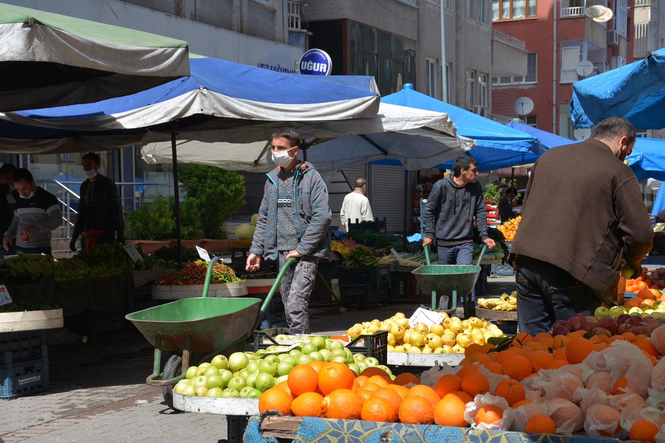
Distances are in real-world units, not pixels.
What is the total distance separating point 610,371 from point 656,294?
3.76 metres

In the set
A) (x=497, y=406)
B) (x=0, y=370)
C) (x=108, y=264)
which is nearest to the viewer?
(x=497, y=406)

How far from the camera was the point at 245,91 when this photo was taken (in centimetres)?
783

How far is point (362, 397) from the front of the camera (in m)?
2.99

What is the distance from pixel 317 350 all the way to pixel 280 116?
160 inches

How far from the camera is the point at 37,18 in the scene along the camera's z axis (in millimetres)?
5312

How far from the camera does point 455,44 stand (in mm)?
30344

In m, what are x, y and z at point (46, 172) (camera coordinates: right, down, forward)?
(-5.98, -1.03, 15.22)

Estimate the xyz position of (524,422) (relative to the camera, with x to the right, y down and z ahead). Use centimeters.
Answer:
(70, 73, 264)

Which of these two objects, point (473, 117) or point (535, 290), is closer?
point (535, 290)

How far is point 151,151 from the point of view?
12.1 meters

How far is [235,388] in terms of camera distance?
360cm

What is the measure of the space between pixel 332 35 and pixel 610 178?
19431mm

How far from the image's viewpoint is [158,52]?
609 centimetres

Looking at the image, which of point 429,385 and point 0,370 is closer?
point 429,385

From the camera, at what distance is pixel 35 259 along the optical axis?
7480 millimetres

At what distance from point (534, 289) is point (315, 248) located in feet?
6.54

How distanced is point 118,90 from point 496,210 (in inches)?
832

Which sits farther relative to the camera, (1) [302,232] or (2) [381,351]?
(1) [302,232]

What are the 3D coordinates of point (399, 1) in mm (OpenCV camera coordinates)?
(2393, -7846, 25969)

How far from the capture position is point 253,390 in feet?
11.5

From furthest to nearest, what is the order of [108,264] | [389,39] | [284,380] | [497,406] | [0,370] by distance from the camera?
[389,39] → [108,264] → [0,370] → [284,380] → [497,406]

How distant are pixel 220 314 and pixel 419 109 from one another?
21.5 feet
